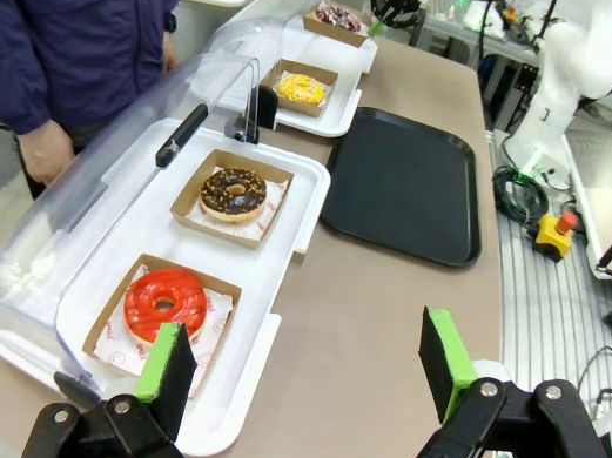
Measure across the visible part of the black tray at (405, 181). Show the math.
True span ≈ 27.0 cm
Edge pixels: (327, 160), (477, 210)
Span in the image = √((477 - 327)² + (210 - 160)²) = 158 px
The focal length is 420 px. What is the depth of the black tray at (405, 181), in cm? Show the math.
Distance from the camera = focal length · true span / span in the image = 420 · 27.0 / 158 = 71.8 cm
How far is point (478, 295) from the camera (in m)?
0.557
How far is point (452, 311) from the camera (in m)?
0.535
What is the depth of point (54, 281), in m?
0.288
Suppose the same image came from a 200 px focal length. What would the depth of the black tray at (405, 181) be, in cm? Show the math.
Distance from the camera = focal length · true span / span in the image = 200 · 27.0 / 158 = 34.2 cm
